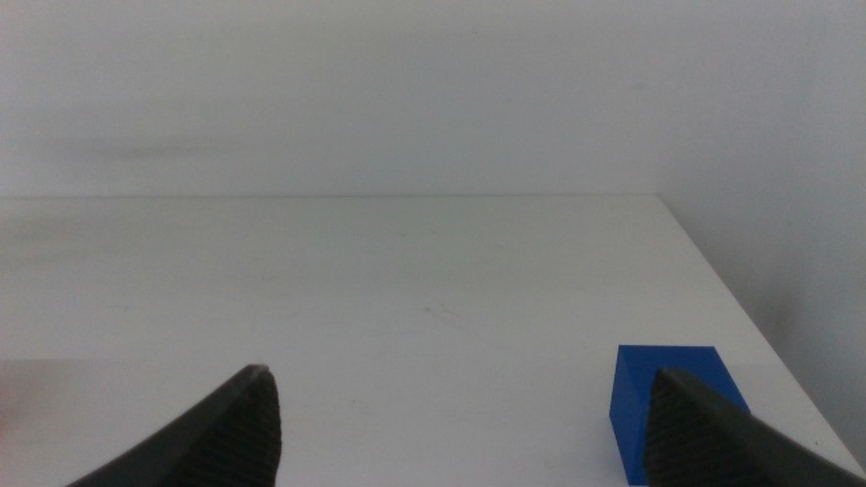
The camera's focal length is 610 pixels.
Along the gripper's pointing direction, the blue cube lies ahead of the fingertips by 17.6 centimetres.
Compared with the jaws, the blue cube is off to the right.
